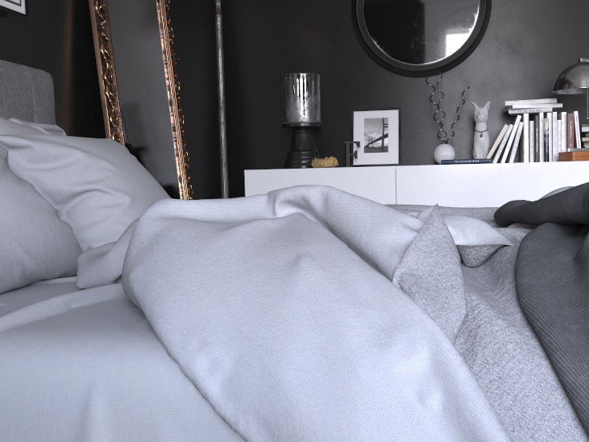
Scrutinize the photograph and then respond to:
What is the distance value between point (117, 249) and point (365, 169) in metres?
2.78

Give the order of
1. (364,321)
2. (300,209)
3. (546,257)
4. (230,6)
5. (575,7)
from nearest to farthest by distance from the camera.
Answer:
(364,321) → (546,257) → (300,209) → (575,7) → (230,6)

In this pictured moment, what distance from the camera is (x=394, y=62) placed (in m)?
4.72

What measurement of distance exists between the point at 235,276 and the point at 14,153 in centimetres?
125

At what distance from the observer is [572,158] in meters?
3.94

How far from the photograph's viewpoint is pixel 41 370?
1149 mm

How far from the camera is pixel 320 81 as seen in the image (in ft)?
16.0

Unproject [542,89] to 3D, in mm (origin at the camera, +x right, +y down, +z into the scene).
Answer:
(1623, -865, 4570)

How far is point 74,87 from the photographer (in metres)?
3.48

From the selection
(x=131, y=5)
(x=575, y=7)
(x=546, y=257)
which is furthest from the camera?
(x=575, y=7)

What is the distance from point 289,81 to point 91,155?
2.56 m

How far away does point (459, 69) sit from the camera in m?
4.68

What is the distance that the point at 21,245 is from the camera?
165 centimetres

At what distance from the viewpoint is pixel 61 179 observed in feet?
7.11

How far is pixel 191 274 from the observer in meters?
1.20

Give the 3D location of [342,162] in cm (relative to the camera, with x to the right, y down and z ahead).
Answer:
(33, -40, 489)

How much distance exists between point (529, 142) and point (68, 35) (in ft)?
8.85

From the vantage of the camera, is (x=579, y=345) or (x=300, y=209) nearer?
(x=579, y=345)

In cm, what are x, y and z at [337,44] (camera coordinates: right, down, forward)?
(30, -121, 484)

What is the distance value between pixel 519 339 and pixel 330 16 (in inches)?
164

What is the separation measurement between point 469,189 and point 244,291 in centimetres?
315

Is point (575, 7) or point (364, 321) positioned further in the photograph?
point (575, 7)
